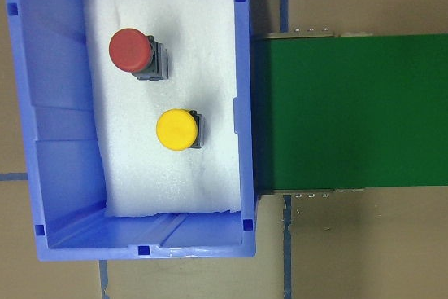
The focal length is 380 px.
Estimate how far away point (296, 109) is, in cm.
37.7
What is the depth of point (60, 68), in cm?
37.2
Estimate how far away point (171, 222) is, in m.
0.406
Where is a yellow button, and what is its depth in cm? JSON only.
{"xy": [177, 130], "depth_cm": 35.1}
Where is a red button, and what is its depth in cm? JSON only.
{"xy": [128, 50], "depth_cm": 34.1}
